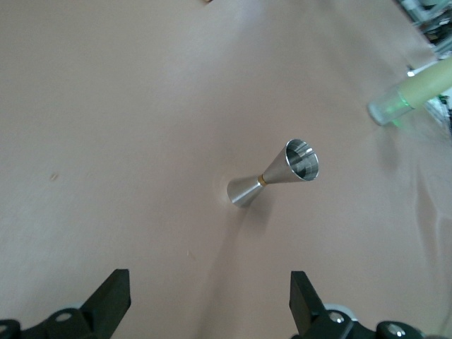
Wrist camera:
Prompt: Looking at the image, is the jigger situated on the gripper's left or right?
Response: Right

